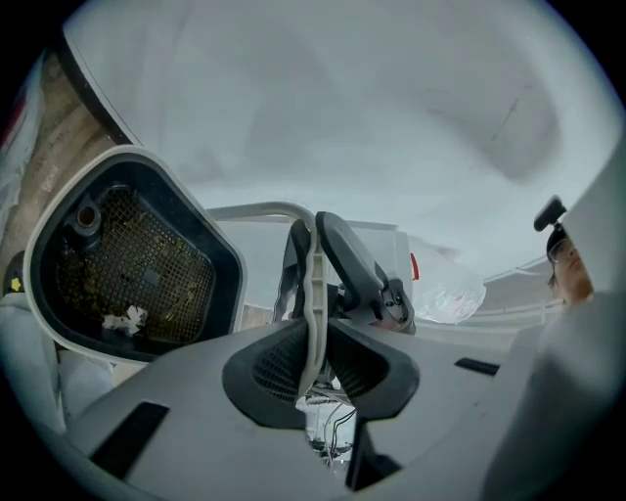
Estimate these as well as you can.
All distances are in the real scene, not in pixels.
The point at <281, 125> and the point at <278, 239> are 32.1 centimeters apart.
The point at <312, 379> sits 8.9 centimeters from the camera.
Seen from the camera, the point at <202, 150> lies at a depth of 24.4 centimeters.
The camera is separated from the point at <296, 181> by 33.1 centimeters.
Of the point at <281, 125> and the point at <245, 349>, the shallower in depth is the point at <245, 349>.
The point at <328, 124> lies at roughly 19.9 centimeters from the camera.
The camera depth at the point at <278, 239> is 46.5 centimeters.
